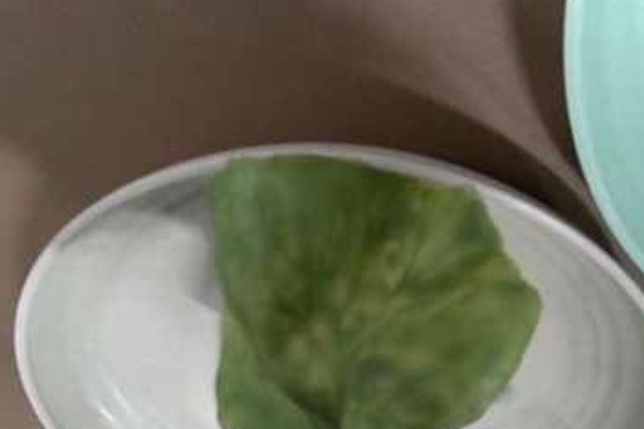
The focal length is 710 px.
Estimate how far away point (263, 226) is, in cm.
16.1
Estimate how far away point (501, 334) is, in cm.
15.7
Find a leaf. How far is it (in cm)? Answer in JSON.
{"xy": [382, 310], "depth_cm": 15.8}
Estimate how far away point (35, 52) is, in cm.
17.0
